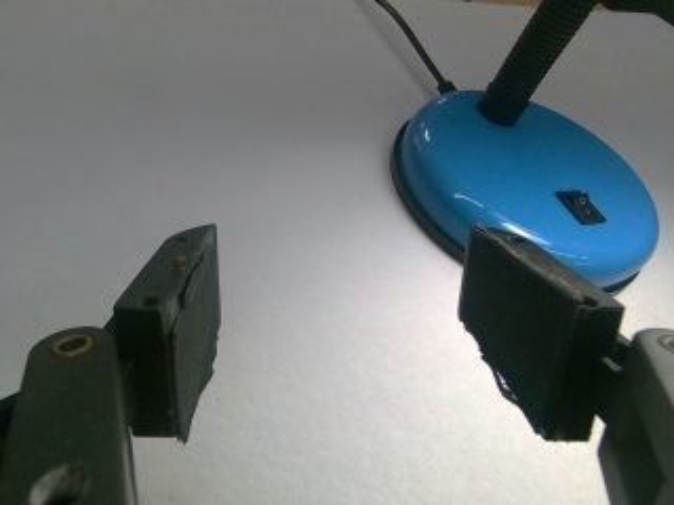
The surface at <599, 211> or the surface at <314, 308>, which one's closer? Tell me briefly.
That's the surface at <314, 308>.
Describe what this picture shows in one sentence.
Two dark gripper fingers are held open above a pale surface, with a rounded, glossy base supporting a flexible neck and a cord at the upper right.
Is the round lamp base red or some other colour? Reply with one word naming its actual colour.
Blue
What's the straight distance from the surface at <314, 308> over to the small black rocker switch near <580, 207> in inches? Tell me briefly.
About 5.5 in, straight-line.
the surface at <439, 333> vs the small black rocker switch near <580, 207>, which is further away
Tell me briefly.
Looks like the small black rocker switch near <580, 207>.
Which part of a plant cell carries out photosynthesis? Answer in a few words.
The chloroplast
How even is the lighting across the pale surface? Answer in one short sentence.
It is uneven, with the surface brighter near the bottom centre and dimmer toward the upper left.
